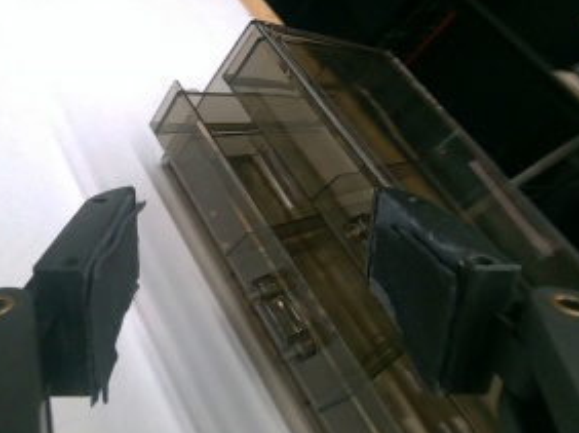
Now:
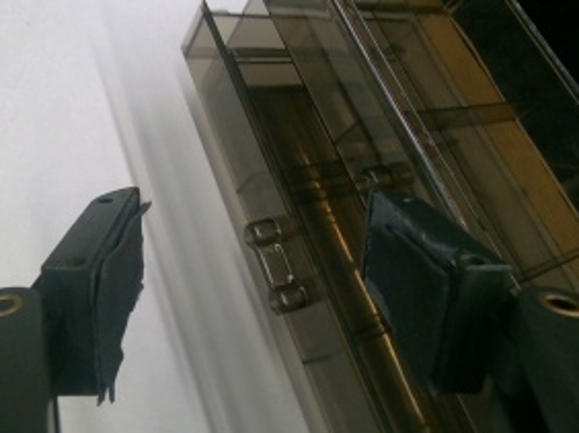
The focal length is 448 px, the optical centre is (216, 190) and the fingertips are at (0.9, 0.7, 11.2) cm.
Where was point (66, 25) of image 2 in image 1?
[24, 110]
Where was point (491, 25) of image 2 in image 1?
[399, 100]
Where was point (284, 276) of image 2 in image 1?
[291, 327]
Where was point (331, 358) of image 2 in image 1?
[343, 401]
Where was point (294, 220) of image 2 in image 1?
[296, 268]
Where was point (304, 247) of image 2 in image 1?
[309, 291]
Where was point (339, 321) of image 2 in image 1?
[352, 359]
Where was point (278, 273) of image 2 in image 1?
[286, 325]
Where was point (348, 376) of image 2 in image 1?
[362, 419]
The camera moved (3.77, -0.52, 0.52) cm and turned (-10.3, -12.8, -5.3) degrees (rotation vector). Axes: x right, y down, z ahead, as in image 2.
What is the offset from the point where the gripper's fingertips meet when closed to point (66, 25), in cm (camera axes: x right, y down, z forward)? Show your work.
Match in image 1: (24, 110)
Lens distortion: small
Corrected for the turn = (24, 110) rotated by (10.3, 12.8, 5.3) degrees = (139, 18)
Shift in x = 139 − 66 = 73 px
Pixels from centre = 139 − 216 = -77 px
Depth = (focal length × move right − pixels from centre × move ahead) / shift = (448 × 3.77 − (-77) × 0.52) / 73 = (1688.96 − (-40.04)) / 73 = 1729 / 73 = 23.7 cm
Right of the camera = (x − centre x) × depth / focal length = (66 − 216) × 23.7 / 448 = -7.9 cm
Down from the camera = (y − centre y) × depth / focal length = (25 − 190) × 23.7 / 448 = -8.7 cm
Offset = (right, down, depth) − fingertips = (-7.9, -8.7, 23.7) − (0.9, 0.7, 11.2) = (-8.8, -9.4, 12.5) cm
Is that point where the fingertips would close? no
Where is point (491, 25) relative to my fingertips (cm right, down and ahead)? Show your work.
Match in image 1: (399, 100)
Lens distortion: small
Corrected for the turn = (399, 100) rotated by (10.3, 12.8, 5.3) degrees = (559, 19)
Shift in x = 559 − 491 = 68 px
Pixels from centre = 559 − 216 = 343 px
Depth = (focal length × move right − pixels from centre × move ahead) / shift = (448 × 3.77 − 343 × 0.52) / 68 = (1688.96 − 178.36) / 68 = 1510.6 / 68 = 22.2 cm
Right of the camera ≈ 13.8 cm
Down from the camera ≈ -8.3 cm
Offset = (right, down, depth) − fingertips = (13.8, -8.3, 22.2) − (0.9, 0.7, 11.2) = (12.9, -9.0, 11.0) cm
Is that point where the fingertips would close? no
